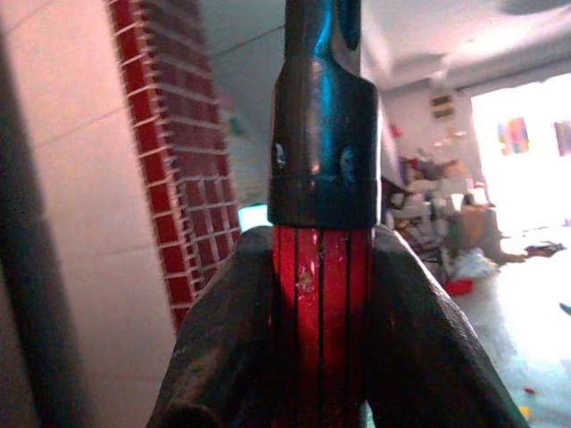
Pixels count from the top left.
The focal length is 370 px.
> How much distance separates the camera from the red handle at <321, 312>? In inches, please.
2.5 in
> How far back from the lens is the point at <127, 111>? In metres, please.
0.578 m
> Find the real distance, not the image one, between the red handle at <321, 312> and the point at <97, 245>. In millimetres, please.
716 mm
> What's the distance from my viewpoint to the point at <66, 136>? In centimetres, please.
66.1 cm
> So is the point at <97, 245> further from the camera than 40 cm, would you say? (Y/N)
Y
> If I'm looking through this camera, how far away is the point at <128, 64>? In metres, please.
0.563 m
